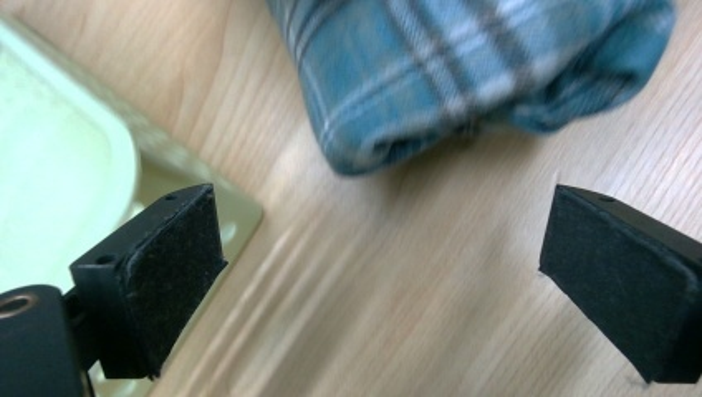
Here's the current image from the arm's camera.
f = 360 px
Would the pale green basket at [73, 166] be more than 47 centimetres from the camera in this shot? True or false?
false

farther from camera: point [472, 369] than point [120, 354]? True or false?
true

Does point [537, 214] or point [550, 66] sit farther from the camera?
Point [537, 214], I'd say.

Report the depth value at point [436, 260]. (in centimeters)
14.1 centimetres.

